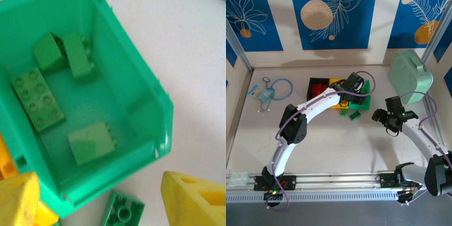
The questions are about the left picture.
Is the target, the green bin seen at x=146, y=91, left or right of where the fingers are?
Right
Would the gripper have to move left or right to meet the loose green lego seen at x=124, y=213?
Right
In the approach direction, what's the distance between the fingertips and the loose green lego seen at x=124, y=213?
4.9 cm
what depth is the green bin seen at x=146, y=91 at
15.0 cm
Figure out if the end effector must move up or down in its own image frame to point at the green bin seen at x=146, y=91.
Up
In the camera's picture, would you move the gripper up or down to point at the loose green lego seen at x=124, y=213?
Down
